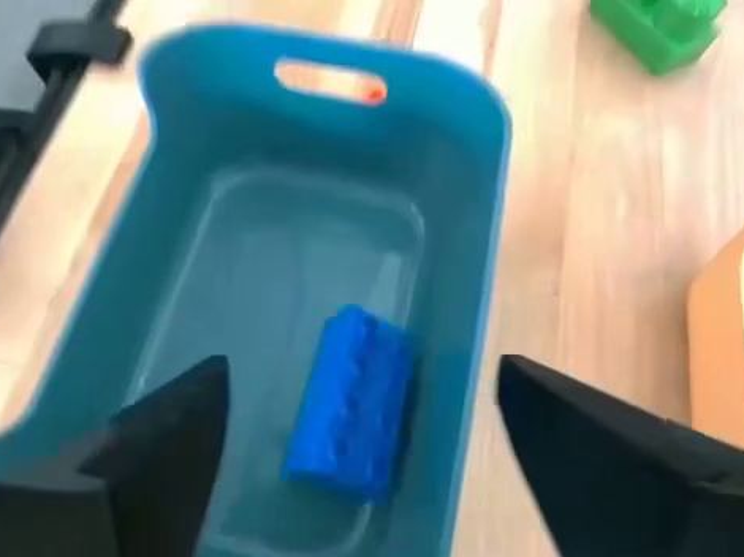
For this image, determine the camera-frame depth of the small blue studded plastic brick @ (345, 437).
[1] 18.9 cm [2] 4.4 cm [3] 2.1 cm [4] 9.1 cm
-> 1
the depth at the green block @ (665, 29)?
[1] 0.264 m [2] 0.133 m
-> 1
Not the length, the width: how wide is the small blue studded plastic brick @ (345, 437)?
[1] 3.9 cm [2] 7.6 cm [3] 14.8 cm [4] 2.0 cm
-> 1
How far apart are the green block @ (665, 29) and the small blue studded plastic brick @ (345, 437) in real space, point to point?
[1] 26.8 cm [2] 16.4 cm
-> 1
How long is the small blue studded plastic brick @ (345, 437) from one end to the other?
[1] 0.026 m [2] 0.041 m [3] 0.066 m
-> 3
